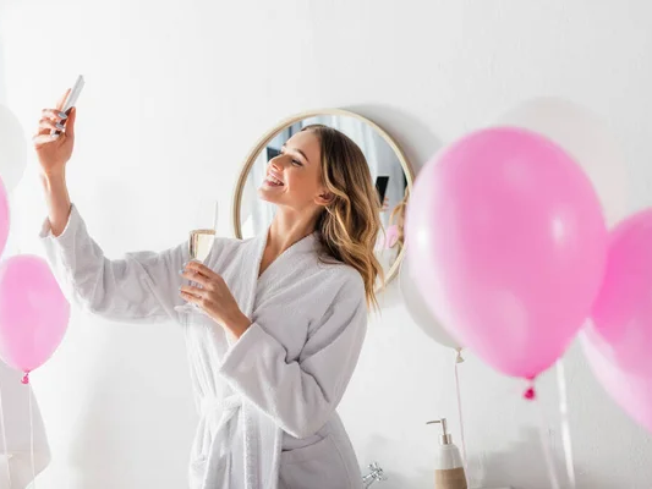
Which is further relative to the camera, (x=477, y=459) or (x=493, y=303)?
(x=477, y=459)

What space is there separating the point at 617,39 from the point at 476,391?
82 cm

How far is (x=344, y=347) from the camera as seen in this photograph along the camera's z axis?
5.72ft

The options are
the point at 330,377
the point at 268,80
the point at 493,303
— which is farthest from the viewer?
the point at 268,80

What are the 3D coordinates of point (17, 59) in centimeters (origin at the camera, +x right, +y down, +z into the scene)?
(-102, -61, 306)

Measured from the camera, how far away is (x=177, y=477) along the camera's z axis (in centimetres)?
257

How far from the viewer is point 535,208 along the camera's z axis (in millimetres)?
1147

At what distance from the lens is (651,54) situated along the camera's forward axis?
1896mm

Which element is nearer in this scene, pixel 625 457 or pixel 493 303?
pixel 493 303

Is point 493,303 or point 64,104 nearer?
point 493,303

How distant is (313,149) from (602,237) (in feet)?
2.84

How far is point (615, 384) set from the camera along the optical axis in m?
1.24

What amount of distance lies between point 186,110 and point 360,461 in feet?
3.64

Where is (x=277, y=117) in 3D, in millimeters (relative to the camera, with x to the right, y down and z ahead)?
(-130, -336, 2462)

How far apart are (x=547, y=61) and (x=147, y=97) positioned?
1250mm

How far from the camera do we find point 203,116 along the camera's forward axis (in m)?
2.62

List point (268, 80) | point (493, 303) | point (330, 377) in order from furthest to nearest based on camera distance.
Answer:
point (268, 80) → point (330, 377) → point (493, 303)

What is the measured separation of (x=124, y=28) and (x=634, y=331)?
207 cm

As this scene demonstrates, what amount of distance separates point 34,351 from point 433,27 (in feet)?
3.86

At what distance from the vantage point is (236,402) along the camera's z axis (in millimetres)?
1788

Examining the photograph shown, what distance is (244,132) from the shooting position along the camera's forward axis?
2.52 m

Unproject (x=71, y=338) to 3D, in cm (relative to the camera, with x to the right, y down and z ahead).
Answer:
(-78, 29, 285)

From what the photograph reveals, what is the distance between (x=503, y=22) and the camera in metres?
2.09
